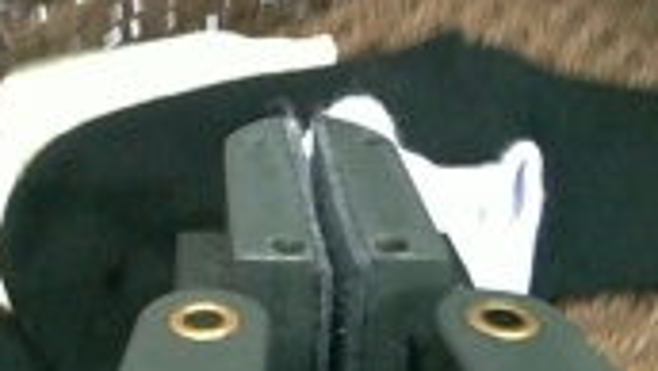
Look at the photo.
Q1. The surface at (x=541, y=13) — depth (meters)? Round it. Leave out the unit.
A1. 0.30

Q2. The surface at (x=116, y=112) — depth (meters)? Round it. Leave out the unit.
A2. 0.21

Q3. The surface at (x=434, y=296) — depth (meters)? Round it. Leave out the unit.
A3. 0.08

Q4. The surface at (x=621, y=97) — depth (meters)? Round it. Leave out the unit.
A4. 0.27

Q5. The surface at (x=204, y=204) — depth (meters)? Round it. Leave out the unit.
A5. 0.20

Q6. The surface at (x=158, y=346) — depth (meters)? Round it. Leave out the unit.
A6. 0.07

